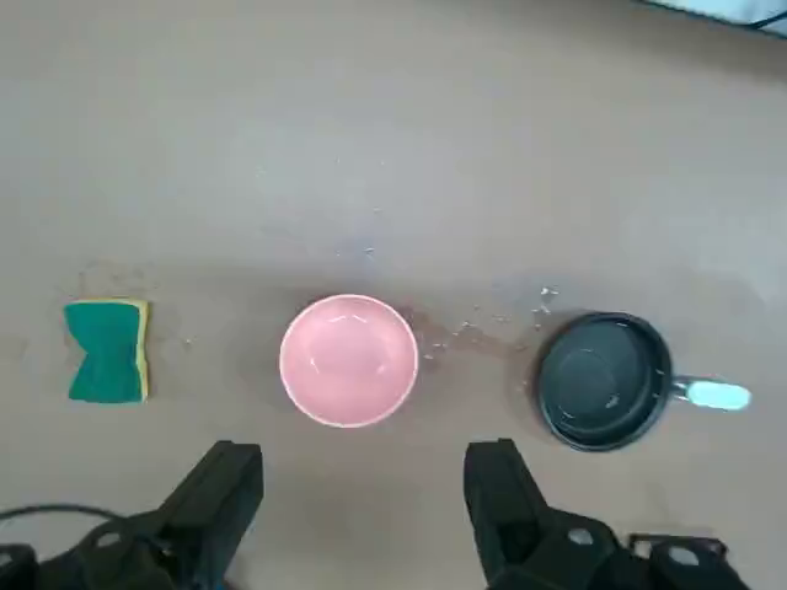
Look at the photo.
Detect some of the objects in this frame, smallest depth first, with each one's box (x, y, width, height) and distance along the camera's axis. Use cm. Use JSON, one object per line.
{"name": "green sponge", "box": [64, 299, 85, 104], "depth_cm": 47.0}
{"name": "pink bowl", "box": [279, 294, 139, 134], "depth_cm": 50.6}
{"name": "black frying pan", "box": [536, 312, 213, 139], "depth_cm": 55.7}

